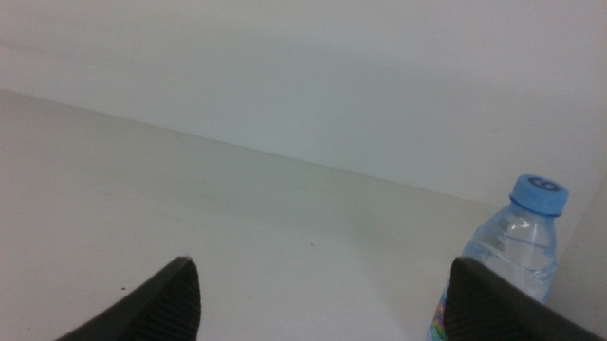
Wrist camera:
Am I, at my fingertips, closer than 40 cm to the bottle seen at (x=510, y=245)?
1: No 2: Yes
2: Yes
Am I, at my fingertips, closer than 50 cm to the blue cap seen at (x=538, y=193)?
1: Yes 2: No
1: Yes
